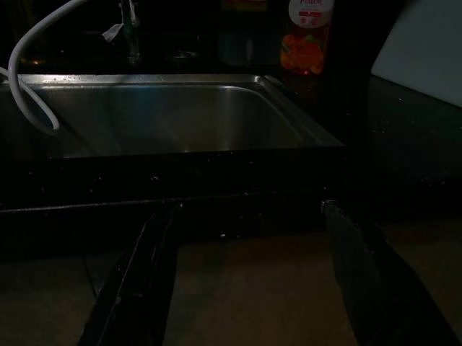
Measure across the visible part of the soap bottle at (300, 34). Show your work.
Actual size: about 7.9 cm
Edge pixels: (286, 32), (327, 39)
Size in pixels = sqrt((327 - 286)^2 + (39 - 32)^2) = 42 px
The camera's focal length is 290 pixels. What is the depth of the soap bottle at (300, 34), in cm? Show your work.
Distance from the camera = focal length * actual size / size in pixels = 290 * 7.9 / 42 = 54.5 cm
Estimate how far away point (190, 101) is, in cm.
64.6
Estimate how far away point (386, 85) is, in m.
0.560
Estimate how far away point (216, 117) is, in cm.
66.4
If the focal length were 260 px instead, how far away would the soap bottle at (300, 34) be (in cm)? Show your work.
Distance from the camera = focal length * actual size / size in pixels = 260 * 7.9 / 42 = 48.9 cm
